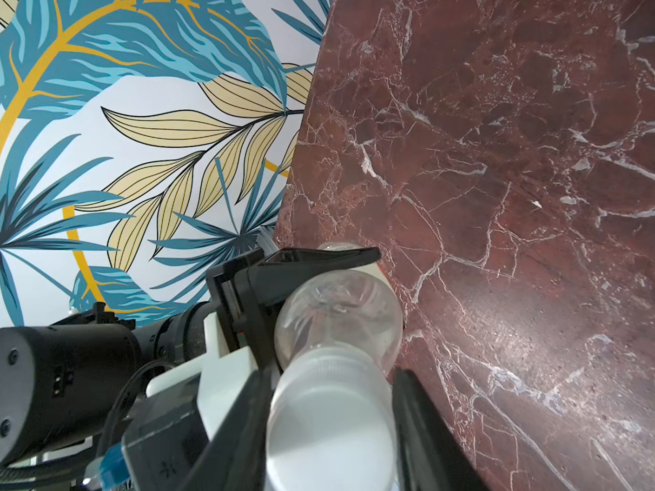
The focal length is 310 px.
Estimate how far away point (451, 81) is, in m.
0.396
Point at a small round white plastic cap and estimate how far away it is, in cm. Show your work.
Pixel: (330, 426)
Edge pixels: (269, 418), (393, 418)
Span in the image = 393 - 269 = 124 px
Actual span ~ 3.3 cm
Distance from the camera = focal length * actual span / span in the image = 310 * 3.3 / 124 = 8.2 cm
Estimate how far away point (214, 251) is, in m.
0.744
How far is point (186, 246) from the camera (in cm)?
69.6
